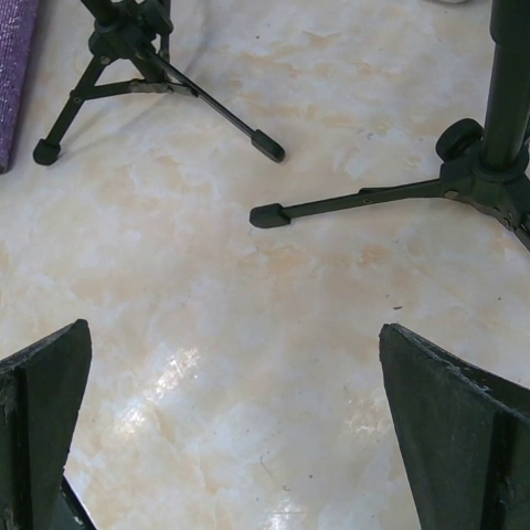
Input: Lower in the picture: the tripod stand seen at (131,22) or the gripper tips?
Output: the gripper tips
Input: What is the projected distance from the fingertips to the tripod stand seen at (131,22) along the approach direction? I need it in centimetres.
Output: 22.3
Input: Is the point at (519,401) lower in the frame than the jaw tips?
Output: yes
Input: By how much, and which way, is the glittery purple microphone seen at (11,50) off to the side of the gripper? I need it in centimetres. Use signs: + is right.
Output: -19.0
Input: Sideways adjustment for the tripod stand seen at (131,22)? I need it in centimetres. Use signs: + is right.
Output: -6.6
